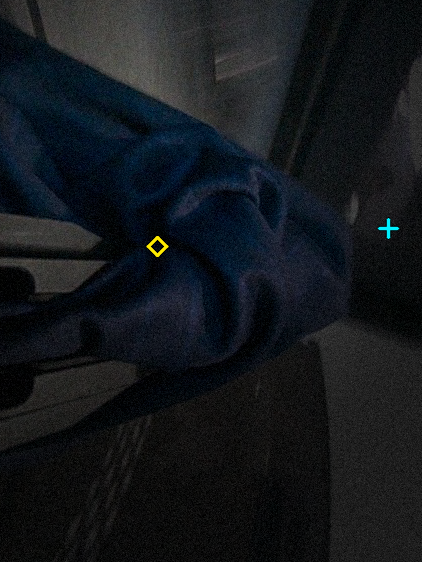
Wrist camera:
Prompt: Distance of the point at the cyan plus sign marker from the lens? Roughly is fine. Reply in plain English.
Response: The camera depth at the point at the cyan plus sign marker is 50 centimeters.

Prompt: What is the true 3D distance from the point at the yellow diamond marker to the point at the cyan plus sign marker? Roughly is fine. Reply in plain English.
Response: The point at the yellow diamond marker and the point at the cyan plus sign marker are 48 centimeters apart.

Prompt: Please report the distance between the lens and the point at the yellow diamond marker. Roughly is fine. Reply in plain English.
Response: The camera depth at the point at the yellow diamond marker is 8 centimeters.

